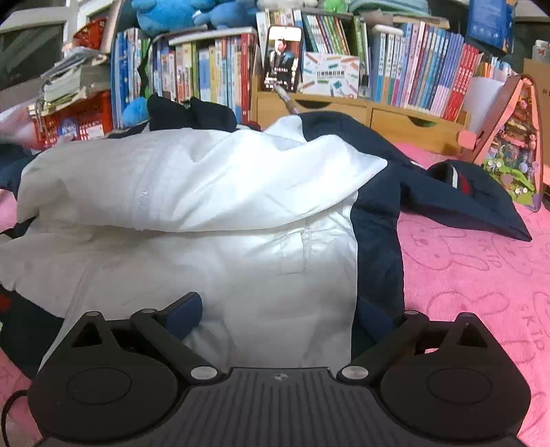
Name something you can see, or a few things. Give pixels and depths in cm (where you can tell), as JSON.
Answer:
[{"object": "pink toy house", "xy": [515, 137]}, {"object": "red-and-white striped cuff", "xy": [457, 178], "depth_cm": 25.2}, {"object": "red crate", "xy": [75, 120], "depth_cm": 47.5}, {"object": "pink blanket", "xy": [474, 275], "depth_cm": 18.0}]

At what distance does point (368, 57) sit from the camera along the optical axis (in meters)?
0.428

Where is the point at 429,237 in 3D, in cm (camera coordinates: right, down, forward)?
(14.5, 0.0, 22.4)

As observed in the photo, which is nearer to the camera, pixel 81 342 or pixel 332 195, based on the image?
pixel 81 342

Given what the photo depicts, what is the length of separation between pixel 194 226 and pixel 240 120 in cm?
42.8

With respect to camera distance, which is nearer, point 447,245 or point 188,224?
point 188,224

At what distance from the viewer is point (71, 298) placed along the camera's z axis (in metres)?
0.128

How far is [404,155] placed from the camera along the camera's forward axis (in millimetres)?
292

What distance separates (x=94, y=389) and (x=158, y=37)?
2.140 feet

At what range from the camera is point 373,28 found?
385mm

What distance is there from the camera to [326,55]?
0.414 m

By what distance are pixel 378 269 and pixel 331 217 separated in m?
0.066

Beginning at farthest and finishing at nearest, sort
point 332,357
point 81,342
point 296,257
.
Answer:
1. point 296,257
2. point 332,357
3. point 81,342

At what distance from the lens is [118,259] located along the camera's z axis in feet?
0.538

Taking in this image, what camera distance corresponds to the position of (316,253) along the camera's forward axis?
0.179m

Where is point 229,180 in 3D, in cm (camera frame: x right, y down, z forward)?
(-3.7, -4.1, 18.0)

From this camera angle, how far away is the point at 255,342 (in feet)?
0.406

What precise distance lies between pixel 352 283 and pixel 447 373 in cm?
10.6
